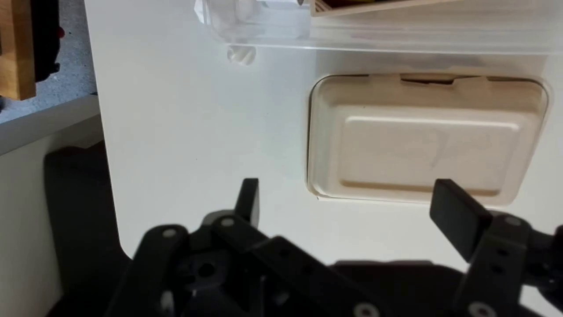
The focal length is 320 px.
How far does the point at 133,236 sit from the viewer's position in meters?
0.53

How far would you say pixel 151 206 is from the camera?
19.49 inches

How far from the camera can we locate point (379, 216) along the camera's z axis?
1.484ft

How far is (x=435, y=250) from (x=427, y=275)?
424mm

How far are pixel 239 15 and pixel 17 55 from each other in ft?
1.06

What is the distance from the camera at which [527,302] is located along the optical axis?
0.48 m

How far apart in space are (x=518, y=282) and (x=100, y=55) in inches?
18.12

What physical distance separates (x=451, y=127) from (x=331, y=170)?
11.7 centimetres

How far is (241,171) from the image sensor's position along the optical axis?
1.470ft

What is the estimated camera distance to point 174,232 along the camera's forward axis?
4.24 inches

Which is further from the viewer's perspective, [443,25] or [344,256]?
[344,256]

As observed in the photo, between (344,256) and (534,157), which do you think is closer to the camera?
(534,157)

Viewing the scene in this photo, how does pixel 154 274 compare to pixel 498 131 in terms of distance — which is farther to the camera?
pixel 498 131

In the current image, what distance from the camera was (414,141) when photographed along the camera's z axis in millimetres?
304

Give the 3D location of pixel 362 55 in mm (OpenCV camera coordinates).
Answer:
(88, -117, 362)

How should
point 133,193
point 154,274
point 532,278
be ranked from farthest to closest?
point 133,193
point 532,278
point 154,274

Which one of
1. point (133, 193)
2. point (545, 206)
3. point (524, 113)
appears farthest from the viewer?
point (133, 193)

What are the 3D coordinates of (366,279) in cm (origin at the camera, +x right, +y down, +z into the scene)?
(2.3, 3.4, 9.1)

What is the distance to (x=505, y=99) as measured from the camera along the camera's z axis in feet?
1.01

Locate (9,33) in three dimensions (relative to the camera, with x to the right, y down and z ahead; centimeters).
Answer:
(-35.3, -16.3, 41.7)

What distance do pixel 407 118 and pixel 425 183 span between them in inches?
2.76

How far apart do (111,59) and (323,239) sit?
1.234 feet

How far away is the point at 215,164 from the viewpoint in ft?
1.47
